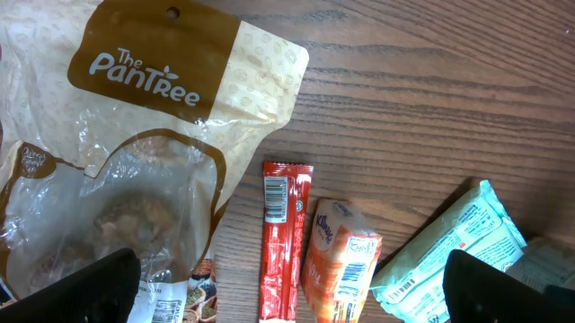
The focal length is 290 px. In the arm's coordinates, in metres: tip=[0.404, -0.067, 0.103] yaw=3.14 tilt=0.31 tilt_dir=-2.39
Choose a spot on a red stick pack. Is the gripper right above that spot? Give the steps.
Red stick pack: pixel (286, 176)
Going straight down, the gripper lands at: (249, 173)
Error right in the image ≈ 0.024 m
Error up in the image ≈ -0.001 m
Image right, in the arm's axes = (cos(yaw), sin(yaw)) = (cos(3.14), sin(3.14)) = (-1.000, 0.002)
Image up, in the arm's axes = (-sin(yaw), cos(yaw)) = (-0.002, -1.000)
Move = error right · image right + error up · image up = 0.024 · (-1.000, 0.002) + (-0.001) · (-0.002, -1.000) = (-0.024, 0.001) m
Goal = tip + move = (0.404, -0.067) + (-0.024, 0.001) = (0.380, -0.066) m
Distance to move = √((-0.024)² + 0.001²) = 0.024 m
Lined up (within 0.02 m)? 0.024 ≥ 0.02, so no
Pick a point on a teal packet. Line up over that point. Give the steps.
Teal packet: pixel (473, 229)
Going straight down, the gripper lands at: (249, 173)
Error right in the image ≈ 0.169 m
Error up in the image ≈ -0.049 m
Image right, in the arm's axes = (cos(yaw), sin(yaw)) = (cos(3.14), sin(3.14)) = (-1.000, 0.002)
Image up, in the arm's axes = (-sin(yaw), cos(yaw)) = (-0.002, -1.000)
Move = error right · image right + error up · image up = 0.169 · (-1.000, 0.002) + (-0.049) · (-0.002, -1.000) = (-0.169, 0.049) m
Goal = tip + move = (0.404, -0.067) + (-0.169, 0.049) = (0.235, -0.018) m
Distance to move = √((-0.169)² + 0.049²) = 0.176 m
Lined up before the move (within 0.02 m)? 0.176 ≥ 0.02, so no
